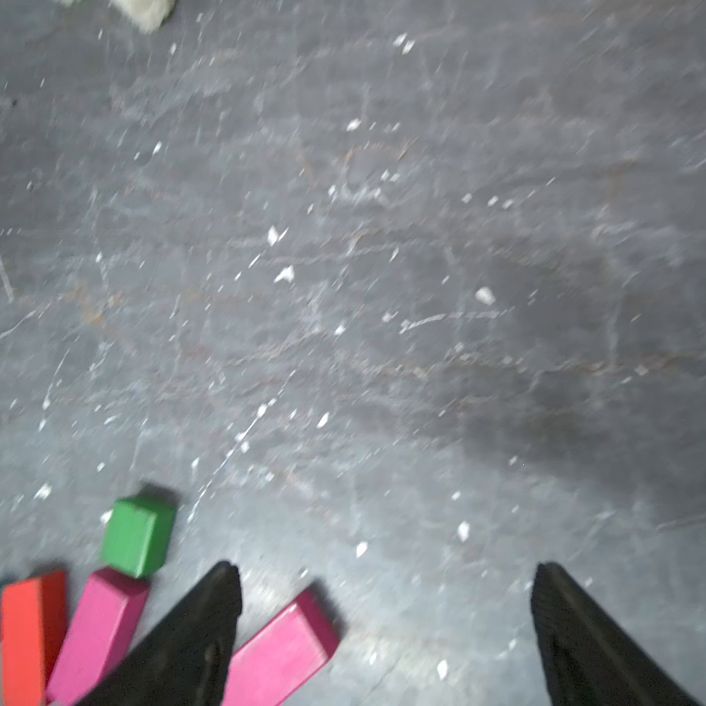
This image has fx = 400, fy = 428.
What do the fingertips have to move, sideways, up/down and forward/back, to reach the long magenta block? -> To get to the long magenta block: 2.1 in left, 4.2 in down and 1.7 in forward.
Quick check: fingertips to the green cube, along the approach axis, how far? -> 3.2 in along the approach axis.
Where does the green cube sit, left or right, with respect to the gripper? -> The answer is left.
